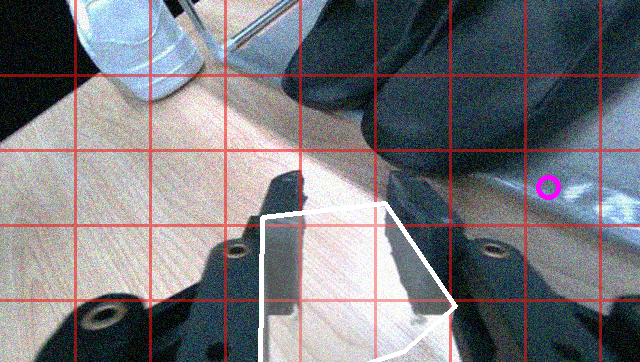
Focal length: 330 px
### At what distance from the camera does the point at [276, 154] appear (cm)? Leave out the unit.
24.2

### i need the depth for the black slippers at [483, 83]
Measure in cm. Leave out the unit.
17.5

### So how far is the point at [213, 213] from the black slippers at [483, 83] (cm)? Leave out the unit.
18.6

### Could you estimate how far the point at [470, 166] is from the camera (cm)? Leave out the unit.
16.1

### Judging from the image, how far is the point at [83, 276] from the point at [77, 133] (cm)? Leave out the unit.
19.6

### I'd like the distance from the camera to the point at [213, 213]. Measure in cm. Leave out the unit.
22.8

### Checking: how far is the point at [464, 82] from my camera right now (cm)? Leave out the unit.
18.0

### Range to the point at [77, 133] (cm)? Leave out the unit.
35.2

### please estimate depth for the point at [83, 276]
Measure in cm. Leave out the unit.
22.9

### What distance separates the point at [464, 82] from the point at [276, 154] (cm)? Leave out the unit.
13.2

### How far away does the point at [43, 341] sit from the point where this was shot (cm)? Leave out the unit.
20.8

